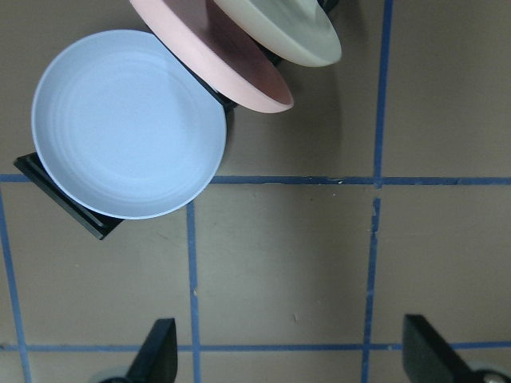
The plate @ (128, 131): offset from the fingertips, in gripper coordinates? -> left: 16.5 cm / up: 9.8 cm / forward: 28.5 cm
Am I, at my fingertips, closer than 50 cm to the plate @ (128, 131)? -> yes
